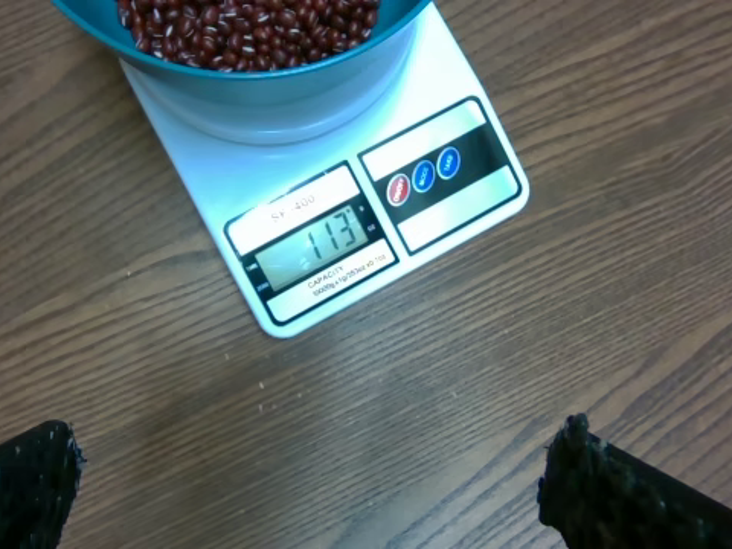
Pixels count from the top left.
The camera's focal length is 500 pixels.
the scale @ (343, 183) horizontal side vs hand = Right
tool tip to the scale along axis = 16.1 cm
wrist image vertical delta from the tool axis to the scale = Up 0.7 cm
